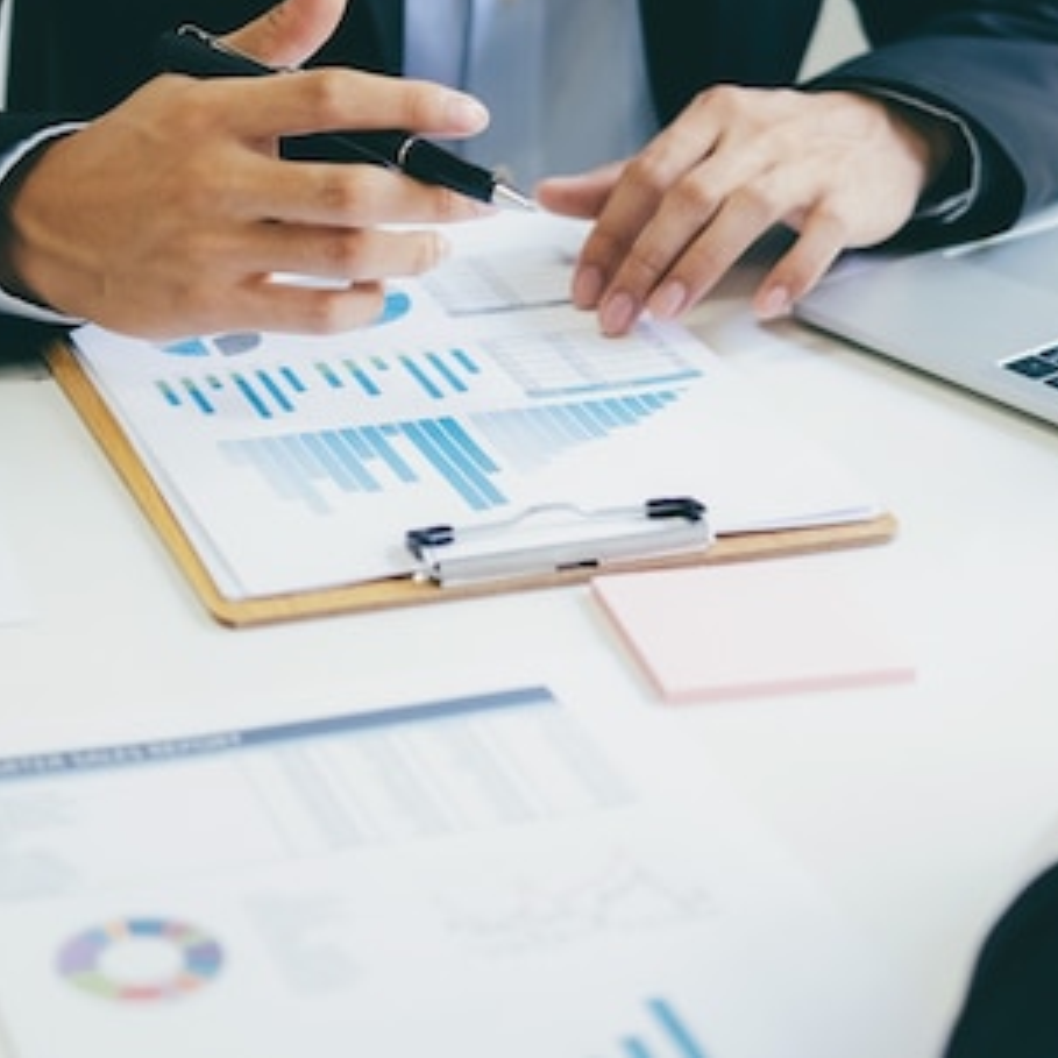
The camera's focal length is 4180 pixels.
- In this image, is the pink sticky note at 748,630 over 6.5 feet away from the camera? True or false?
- false
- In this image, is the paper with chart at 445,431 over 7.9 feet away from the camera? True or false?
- false
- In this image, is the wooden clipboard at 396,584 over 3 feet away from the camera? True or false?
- true
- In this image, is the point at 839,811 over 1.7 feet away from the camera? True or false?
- true
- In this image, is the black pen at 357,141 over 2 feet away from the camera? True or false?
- true
